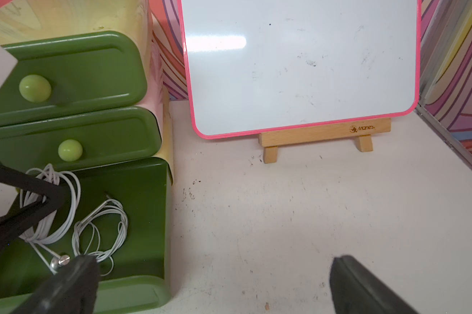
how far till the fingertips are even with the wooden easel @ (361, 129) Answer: 27.6 cm
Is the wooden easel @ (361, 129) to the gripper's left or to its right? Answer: right
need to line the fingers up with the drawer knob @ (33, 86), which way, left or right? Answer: left
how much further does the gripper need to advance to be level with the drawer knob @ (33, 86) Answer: 15.5 cm
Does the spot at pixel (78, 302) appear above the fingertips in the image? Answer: no
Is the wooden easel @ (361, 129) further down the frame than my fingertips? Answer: no
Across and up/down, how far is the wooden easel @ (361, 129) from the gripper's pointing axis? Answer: 21.9 cm right, 7.7 cm down
